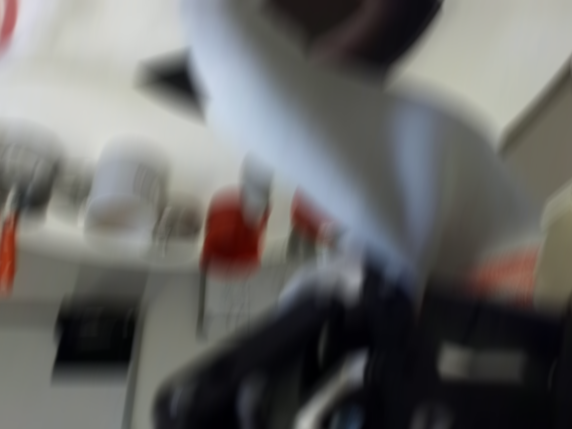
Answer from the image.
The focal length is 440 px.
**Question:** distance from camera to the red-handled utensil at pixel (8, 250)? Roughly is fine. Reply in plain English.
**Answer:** The photo places the red-handled utensil at pixel (8, 250) at a depth of 58 cm.

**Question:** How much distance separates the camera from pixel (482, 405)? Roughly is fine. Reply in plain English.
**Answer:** From where the picture was taken, pixel (482, 405) is about 8 cm away.

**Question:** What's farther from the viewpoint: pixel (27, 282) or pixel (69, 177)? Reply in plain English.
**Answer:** Of the two, pixel (27, 282) and pixel (69, 177), the farther is pixel (27, 282).

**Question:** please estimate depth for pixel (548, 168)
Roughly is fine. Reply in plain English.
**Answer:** The range from the camera to pixel (548, 168) is 143 cm.

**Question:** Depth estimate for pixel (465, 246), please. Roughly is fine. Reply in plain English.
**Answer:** From where the picture was taken, pixel (465, 246) is about 15 cm away.

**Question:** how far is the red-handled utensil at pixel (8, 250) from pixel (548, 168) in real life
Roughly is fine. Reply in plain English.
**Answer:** Going straight from pixel (548, 168) to the red-handled utensil at pixel (8, 250) covers 152 cm.

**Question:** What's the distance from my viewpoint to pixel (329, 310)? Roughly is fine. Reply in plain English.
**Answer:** Pixel (329, 310) appears at a camera distance of 11 cm.

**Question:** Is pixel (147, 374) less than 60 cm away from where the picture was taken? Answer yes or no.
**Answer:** No

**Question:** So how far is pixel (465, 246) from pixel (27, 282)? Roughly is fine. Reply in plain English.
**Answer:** The segment joining pixel (465, 246) and pixel (27, 282) has a length of 161 cm.

